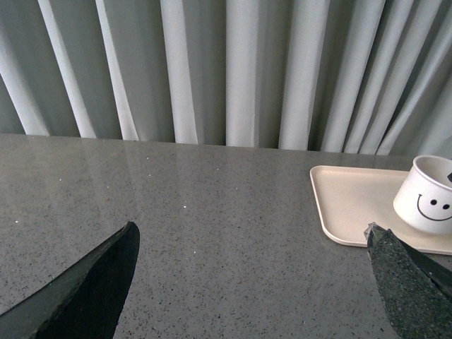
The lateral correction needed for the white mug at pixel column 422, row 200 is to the right.
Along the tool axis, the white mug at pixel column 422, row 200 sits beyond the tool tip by 25 centimeters.
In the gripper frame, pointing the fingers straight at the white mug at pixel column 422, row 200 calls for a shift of 27 centimeters right and 16 centimeters down.
